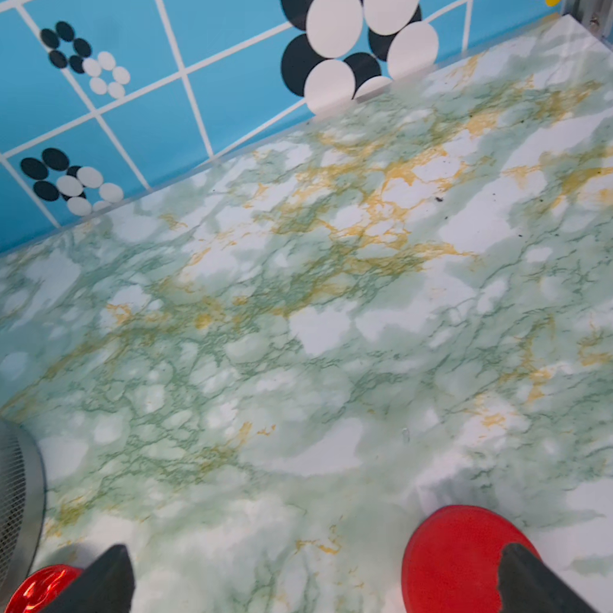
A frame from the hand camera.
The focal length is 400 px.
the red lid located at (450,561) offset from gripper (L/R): right by 0.074 m
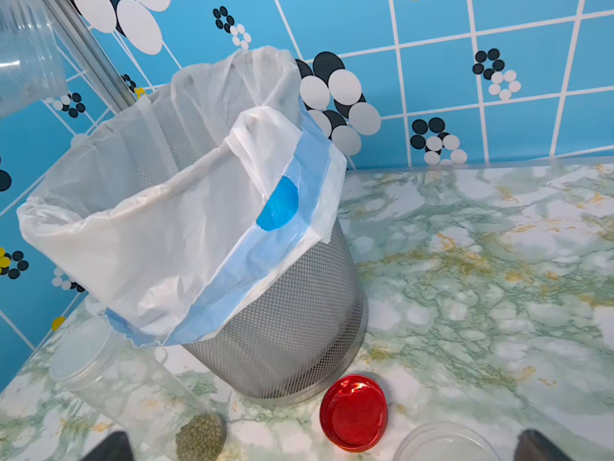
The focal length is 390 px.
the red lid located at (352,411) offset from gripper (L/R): right by 0.035 m
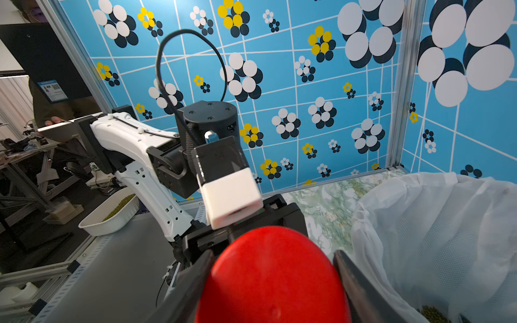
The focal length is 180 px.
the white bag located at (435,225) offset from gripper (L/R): right by 0.275 m
